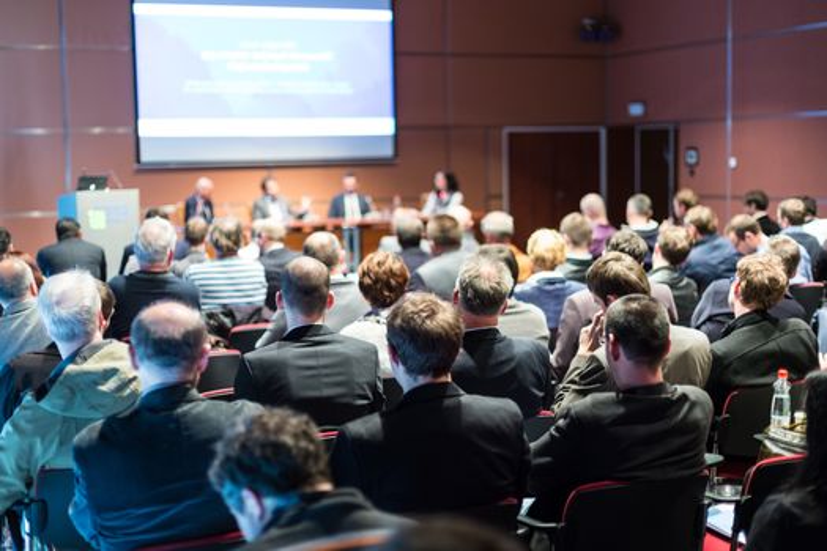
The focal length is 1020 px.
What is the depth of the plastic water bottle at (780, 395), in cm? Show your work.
Edges: (782, 368), (780, 428)
Physical span ≈ 22.0 cm
Apparent span = sqrt((782 - 780)^2 + (428 - 368)^2) = 60 px
Distance from the camera = focal length * physical span / apparent span = 1020 * 22.0 / 60 = 374.0 cm
